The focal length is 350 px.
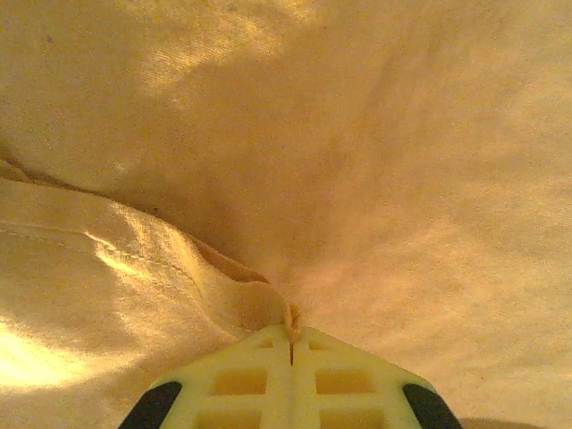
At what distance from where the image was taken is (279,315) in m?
0.11

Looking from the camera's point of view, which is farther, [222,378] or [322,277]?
[322,277]

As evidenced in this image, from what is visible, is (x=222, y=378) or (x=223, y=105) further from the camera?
(x=223, y=105)

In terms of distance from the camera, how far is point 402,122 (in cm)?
11.1

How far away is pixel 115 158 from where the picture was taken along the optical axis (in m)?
0.11

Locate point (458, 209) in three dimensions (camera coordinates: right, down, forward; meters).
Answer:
(0.059, -0.002, 0.119)

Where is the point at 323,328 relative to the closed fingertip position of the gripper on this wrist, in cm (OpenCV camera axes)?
(1.2, 0.5, 3.1)

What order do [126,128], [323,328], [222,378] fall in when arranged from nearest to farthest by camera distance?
[222,378] → [126,128] → [323,328]

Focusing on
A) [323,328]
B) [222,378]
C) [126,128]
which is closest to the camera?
[222,378]

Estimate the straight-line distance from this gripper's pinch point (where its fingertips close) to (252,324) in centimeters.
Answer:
1.7

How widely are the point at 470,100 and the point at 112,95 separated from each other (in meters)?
0.11

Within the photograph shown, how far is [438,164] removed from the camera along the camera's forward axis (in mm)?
115

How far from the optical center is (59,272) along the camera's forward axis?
0.341 ft

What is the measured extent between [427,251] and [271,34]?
8.6 centimetres

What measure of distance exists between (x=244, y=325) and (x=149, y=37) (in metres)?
0.09

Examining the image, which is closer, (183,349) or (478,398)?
(183,349)

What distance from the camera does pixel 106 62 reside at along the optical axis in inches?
3.96

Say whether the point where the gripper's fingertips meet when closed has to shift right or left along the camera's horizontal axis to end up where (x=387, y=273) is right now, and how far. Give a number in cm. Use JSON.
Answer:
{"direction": "right", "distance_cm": 3.4}

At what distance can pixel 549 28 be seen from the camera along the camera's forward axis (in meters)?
0.11

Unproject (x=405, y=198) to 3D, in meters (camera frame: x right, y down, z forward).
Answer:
(0.040, -0.006, 0.116)

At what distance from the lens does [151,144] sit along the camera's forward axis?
0.11 meters

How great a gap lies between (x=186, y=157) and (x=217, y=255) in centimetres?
3.1

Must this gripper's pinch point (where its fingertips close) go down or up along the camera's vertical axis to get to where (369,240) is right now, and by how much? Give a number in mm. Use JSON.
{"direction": "up", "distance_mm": 26}

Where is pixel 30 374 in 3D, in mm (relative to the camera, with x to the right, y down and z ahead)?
(-82, 51, 113)

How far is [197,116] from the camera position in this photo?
0.10 metres

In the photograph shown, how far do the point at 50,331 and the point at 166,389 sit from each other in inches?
2.77

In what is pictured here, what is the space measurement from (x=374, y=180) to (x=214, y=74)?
5.9 centimetres
